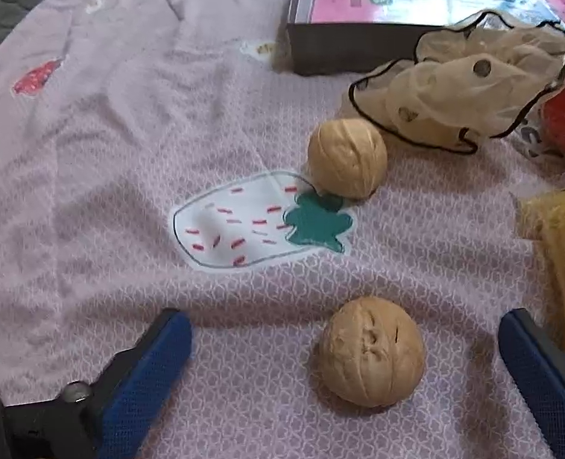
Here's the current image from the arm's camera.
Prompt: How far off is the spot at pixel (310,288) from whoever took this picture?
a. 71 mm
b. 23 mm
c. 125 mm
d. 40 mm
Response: c. 125 mm

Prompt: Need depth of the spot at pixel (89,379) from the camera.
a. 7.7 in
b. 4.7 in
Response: b. 4.7 in

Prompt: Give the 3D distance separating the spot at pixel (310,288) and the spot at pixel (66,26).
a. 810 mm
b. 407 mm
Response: b. 407 mm

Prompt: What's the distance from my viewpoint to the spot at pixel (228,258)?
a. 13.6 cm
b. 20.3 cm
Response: a. 13.6 cm

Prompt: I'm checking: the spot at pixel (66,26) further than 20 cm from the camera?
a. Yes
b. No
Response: a. Yes

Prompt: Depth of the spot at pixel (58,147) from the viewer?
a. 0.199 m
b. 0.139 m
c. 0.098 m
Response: a. 0.199 m

